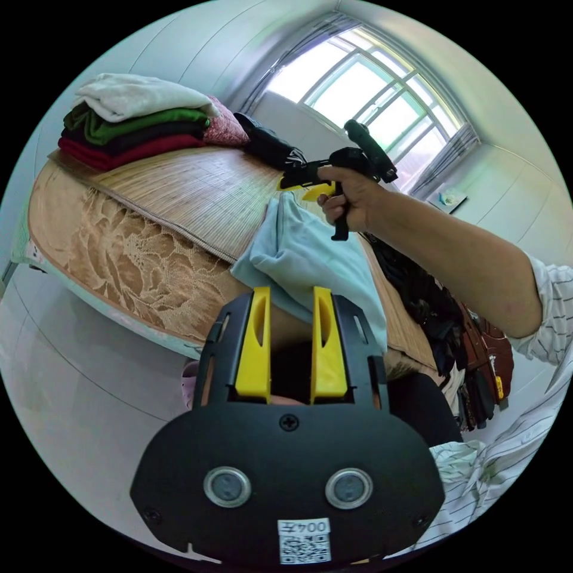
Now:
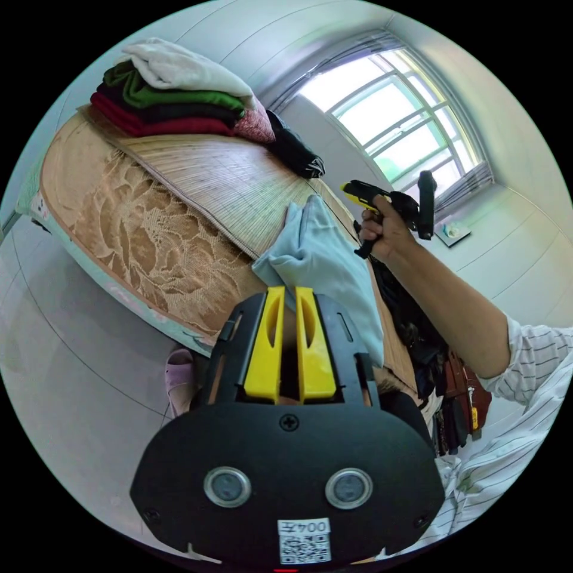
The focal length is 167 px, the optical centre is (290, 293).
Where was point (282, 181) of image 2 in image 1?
[261, 179]
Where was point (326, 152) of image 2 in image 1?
[307, 141]
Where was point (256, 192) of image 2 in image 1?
[231, 196]
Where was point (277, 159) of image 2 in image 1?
[255, 158]
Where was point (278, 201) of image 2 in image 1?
[257, 200]
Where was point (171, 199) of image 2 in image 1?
[145, 222]
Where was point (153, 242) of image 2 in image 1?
[137, 265]
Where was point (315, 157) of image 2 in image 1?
[292, 149]
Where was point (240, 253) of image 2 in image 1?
[217, 260]
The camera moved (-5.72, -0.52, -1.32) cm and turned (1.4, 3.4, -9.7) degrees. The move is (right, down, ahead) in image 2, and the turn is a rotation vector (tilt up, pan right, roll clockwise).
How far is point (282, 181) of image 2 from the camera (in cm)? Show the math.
In image 1: (261, 179)
Lens distortion: too large to triangulate
Estimated depth: about 82.8 cm
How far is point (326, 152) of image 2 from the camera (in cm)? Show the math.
In image 1: (307, 141)
Lens distortion: too large to triangulate
Estimated depth: about 280.9 cm
